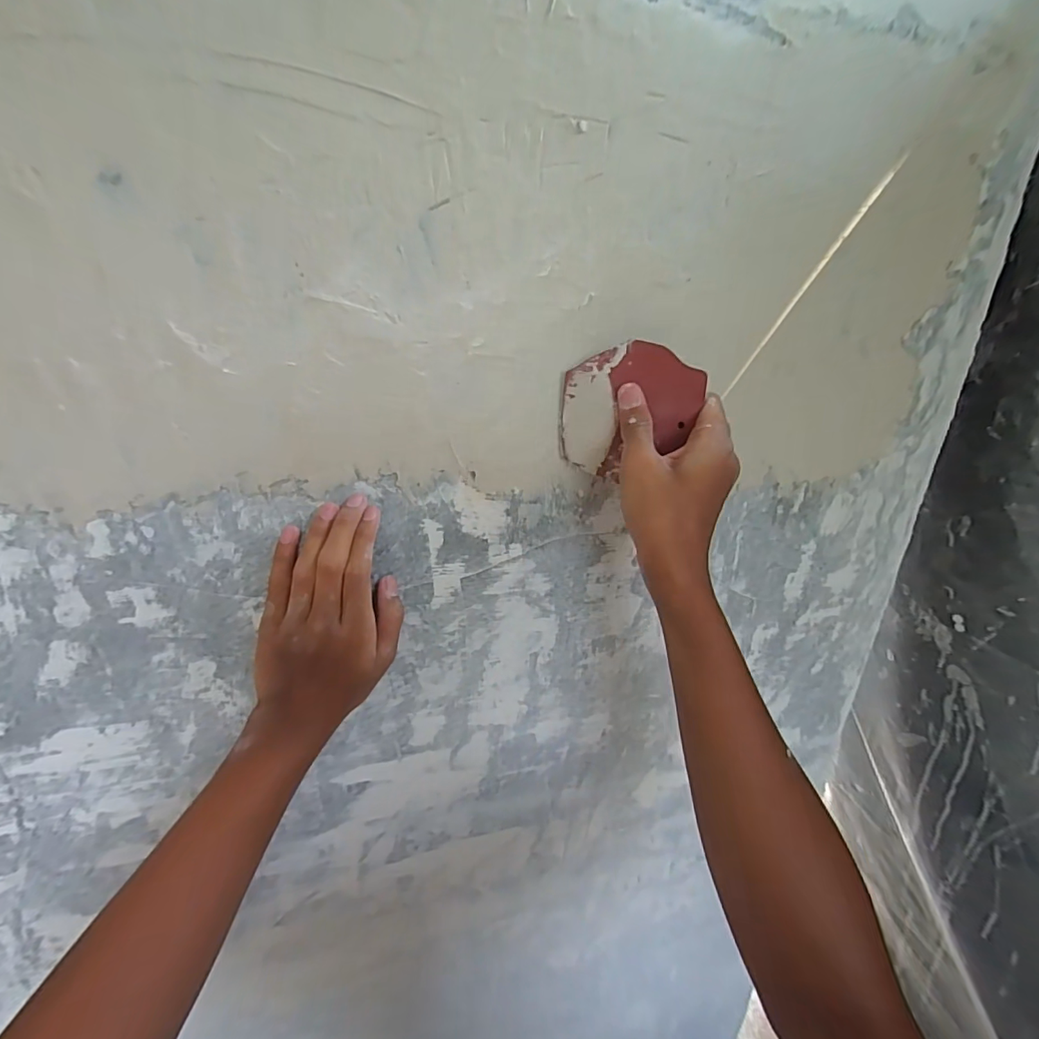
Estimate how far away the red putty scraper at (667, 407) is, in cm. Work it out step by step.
Endpoints: (560, 400), (706, 400)
Real span ≈ 10.1 cm
Span in the image = 706 - 560 = 146 px
Focal length ≈ 480 px
Depth = focal length × real span / span in the image = 480 × 10.1 / 146 = 33.2 cm
